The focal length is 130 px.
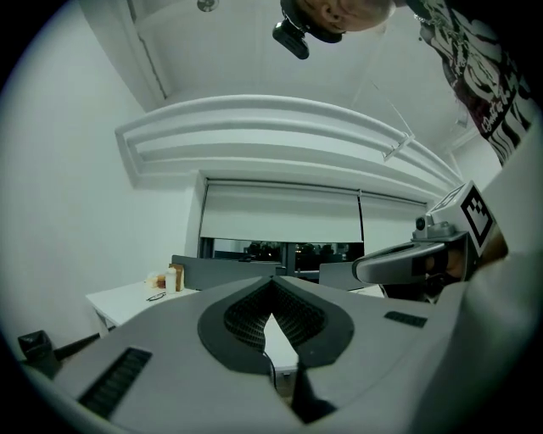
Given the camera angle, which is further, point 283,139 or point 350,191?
point 350,191

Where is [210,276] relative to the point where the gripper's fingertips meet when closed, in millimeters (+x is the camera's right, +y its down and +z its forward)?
(-441, 397, 717)

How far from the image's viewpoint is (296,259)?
4.172ft

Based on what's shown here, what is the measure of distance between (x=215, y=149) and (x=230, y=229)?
79.3 cm

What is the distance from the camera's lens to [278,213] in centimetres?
126.2

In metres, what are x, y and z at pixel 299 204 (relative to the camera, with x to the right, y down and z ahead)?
(0.295, -0.107, 1.293)

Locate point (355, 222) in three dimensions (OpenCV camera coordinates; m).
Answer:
(0.948, 0.084, 1.279)

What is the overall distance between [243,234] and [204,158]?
855 millimetres

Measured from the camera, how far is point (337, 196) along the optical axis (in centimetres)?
133.9

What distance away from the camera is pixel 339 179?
1183 mm

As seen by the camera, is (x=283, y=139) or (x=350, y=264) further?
(x=283, y=139)

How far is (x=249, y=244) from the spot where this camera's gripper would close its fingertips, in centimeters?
128.7

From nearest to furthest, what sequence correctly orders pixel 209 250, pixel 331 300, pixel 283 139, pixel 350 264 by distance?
pixel 331 300
pixel 350 264
pixel 283 139
pixel 209 250

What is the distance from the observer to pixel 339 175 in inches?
46.01

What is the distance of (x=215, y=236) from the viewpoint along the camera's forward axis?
46.51 inches

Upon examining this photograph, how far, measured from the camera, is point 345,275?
2.851 feet

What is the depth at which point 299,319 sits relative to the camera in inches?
2.71

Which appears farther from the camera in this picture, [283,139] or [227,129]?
[283,139]

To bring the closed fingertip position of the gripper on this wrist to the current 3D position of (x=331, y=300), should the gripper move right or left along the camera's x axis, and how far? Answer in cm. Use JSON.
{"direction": "right", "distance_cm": 2.9}

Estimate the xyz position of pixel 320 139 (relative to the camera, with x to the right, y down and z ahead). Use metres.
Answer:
(0.480, -0.730, 1.080)

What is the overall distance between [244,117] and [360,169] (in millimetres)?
1294

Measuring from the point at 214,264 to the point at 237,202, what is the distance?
2.124 ft

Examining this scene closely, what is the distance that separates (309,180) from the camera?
49.81 inches

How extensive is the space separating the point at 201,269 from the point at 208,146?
108.4cm

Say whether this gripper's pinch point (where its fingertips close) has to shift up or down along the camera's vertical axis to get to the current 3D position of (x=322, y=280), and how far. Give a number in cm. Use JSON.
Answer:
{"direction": "down", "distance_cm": 44.3}

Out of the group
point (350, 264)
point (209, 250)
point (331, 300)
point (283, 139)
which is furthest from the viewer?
point (209, 250)

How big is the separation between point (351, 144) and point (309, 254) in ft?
4.167
